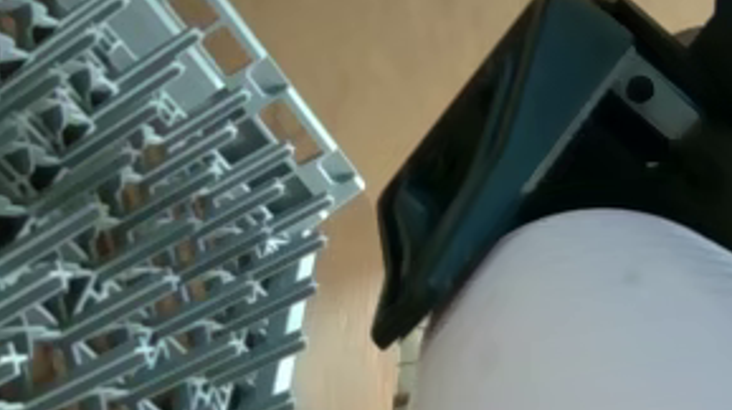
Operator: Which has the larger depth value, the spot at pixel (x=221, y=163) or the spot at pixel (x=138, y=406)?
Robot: The spot at pixel (x=221, y=163)
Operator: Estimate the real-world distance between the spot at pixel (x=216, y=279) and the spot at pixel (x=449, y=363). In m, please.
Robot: 0.518 m
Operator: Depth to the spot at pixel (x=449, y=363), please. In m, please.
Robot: 0.097 m
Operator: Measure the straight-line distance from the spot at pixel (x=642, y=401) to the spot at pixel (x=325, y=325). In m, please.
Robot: 0.697 m
